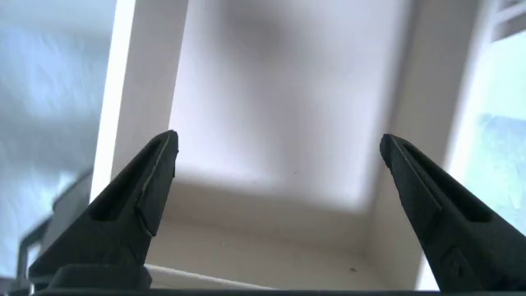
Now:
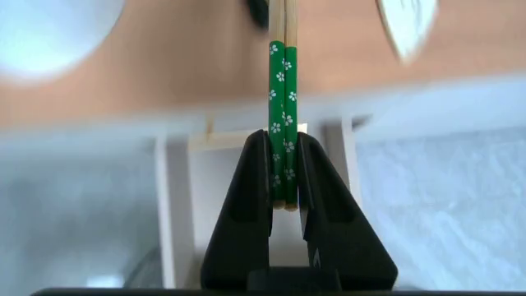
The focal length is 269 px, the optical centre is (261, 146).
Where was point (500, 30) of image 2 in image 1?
out of view
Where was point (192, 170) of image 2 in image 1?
[178, 55]
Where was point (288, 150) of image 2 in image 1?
moved
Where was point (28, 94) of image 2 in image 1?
out of view
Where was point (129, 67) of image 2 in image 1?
out of view
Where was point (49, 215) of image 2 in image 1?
out of view
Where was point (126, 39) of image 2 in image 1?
out of view
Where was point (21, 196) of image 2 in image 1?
out of view
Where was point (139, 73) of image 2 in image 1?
out of view
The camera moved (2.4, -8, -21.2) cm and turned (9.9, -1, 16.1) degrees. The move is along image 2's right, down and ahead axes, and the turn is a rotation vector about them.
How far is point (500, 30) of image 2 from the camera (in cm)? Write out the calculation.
Match in image 1: out of view, so can't triangulate
Estimated depth ≈ 22.3 cm
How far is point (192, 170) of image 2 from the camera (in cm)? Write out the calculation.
Match in image 1: (178, 55)
Lens distortion: small
Corrected for the turn = (178, 55) rotated by (-9.9, 1, -16.1) degrees = (171, 129)
Disparity in y = 129 − 170 = -41 px
Pixels from centre = 129 − 146 = -17 px
Depth = (focal length × move down − pixels from centre × move ahead) / disparity = (269 × (-8) − (-17) × (-21.2)) / (-41) = (-2152 − 360.4) / (-41) = -2512.4 / (-41) = 61.3 cm
